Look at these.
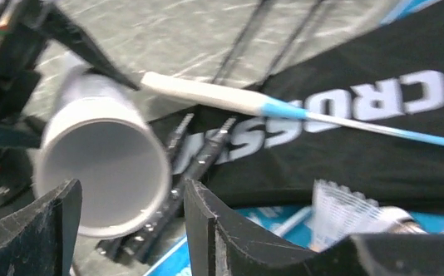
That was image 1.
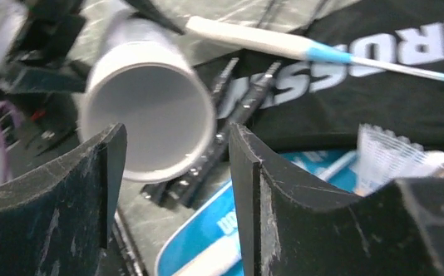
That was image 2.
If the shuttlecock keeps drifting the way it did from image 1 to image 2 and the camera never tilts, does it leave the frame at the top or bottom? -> top
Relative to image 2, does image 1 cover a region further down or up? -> up
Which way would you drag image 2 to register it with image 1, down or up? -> down
